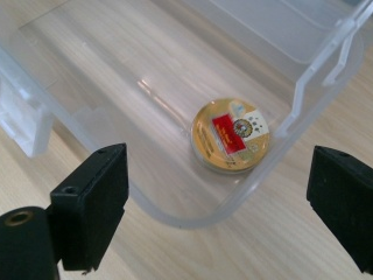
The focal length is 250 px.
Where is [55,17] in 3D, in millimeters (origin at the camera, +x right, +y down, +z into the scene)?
(-161, -150, 314)

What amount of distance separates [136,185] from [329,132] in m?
0.205

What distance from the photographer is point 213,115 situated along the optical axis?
0.235 metres

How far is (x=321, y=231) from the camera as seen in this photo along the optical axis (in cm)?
22.3

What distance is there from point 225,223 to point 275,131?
0.106m

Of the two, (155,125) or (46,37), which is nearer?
(155,125)

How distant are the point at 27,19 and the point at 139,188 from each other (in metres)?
0.256

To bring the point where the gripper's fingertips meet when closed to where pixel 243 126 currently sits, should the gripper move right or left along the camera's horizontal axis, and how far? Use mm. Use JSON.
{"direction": "right", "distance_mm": 40}

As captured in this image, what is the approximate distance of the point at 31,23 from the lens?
30.9cm

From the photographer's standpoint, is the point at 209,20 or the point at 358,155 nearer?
the point at 358,155

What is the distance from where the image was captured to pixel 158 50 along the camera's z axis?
0.976 ft

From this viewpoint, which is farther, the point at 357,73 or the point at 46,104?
the point at 357,73

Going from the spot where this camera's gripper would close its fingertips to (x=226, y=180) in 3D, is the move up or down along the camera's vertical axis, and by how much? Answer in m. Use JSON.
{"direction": "down", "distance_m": 0.032}

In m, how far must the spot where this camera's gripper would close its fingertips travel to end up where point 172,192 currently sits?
0.130

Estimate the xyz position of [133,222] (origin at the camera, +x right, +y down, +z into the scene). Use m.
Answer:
(-0.046, 0.072, 0.222)

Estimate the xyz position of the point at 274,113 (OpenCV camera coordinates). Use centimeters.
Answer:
(9.4, -2.8, 26.9)

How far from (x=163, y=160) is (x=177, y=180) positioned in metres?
0.024

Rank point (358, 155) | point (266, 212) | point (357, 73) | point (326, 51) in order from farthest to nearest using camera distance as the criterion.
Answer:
point (357, 73) > point (358, 155) > point (266, 212) > point (326, 51)

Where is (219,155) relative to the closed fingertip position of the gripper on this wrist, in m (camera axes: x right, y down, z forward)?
(0.017, 0.007, 0.110)

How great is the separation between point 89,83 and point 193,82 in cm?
11.4

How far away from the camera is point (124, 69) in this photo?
28.6cm

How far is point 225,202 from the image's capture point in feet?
0.757

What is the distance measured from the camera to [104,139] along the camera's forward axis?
252 mm

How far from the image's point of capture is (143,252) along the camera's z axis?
213 mm

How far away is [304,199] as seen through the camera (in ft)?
0.766

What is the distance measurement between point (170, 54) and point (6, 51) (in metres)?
0.170

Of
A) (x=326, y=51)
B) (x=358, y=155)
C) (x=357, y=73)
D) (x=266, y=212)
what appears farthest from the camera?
(x=357, y=73)
